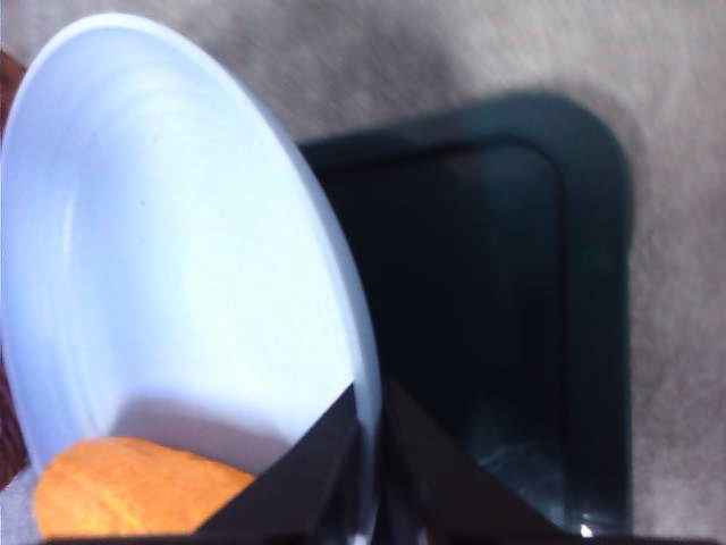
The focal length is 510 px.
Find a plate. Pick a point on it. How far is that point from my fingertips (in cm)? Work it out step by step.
Where the fingertips would meet: pixel (376, 393), depth ~ 12.3 cm
Plate: pixel (185, 311), depth ~ 17.6 cm
Ahead = object depth - fingertip depth = 17.6 - 12.3 = 5.3 cm
Right of the fingertips ~ -6.5 cm
Down from the fingertips ~ -1.6 cm
Straight-line distance = sqrt(ahead**2 + right**2 + down**2) = sqrt(5.3**2 + (-6.5)**2 + (-1.6)**2) = 8.5 cm
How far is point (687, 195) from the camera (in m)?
0.104
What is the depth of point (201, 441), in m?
0.173
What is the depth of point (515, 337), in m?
0.124
